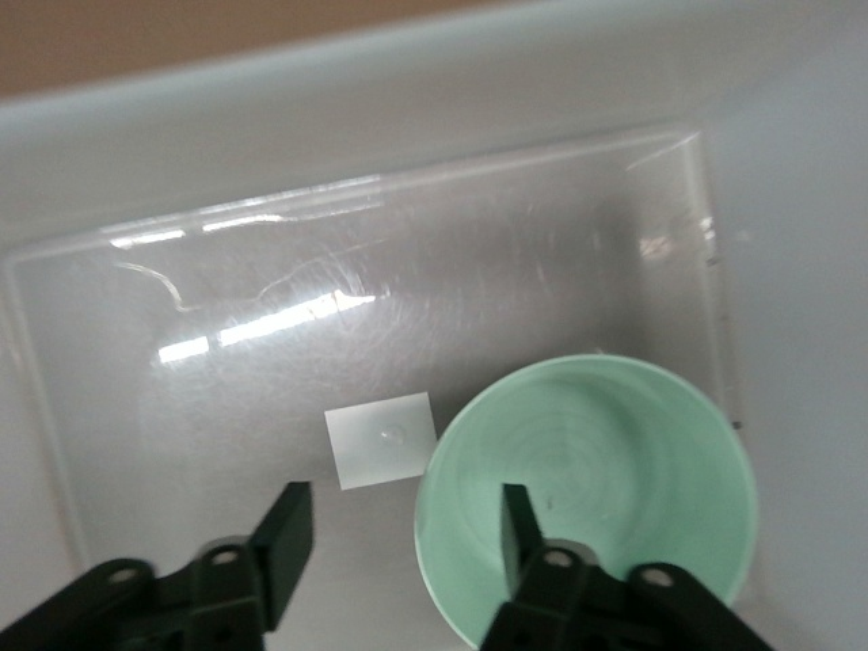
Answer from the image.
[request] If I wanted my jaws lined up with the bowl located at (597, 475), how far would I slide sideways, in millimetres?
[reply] right 81 mm
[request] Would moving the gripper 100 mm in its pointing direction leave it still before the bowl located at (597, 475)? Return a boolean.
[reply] false
